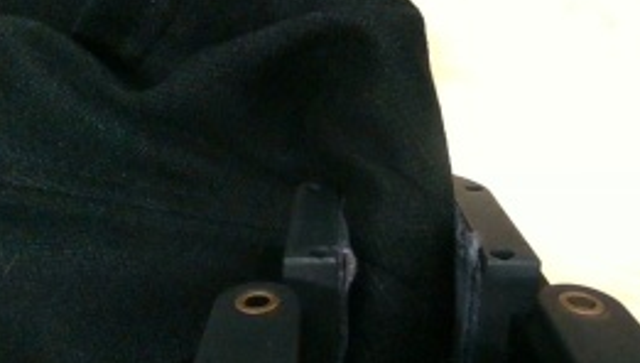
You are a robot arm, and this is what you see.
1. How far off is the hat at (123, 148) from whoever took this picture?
The depth is 0.156 m.
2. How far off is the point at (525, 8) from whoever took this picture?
The depth is 0.244 m.
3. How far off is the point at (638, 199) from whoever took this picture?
The depth is 0.221 m.
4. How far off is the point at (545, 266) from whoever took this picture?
The depth is 0.213 m.
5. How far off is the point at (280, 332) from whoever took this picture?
The depth is 0.068 m.
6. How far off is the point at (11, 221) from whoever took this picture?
The depth is 0.155 m.
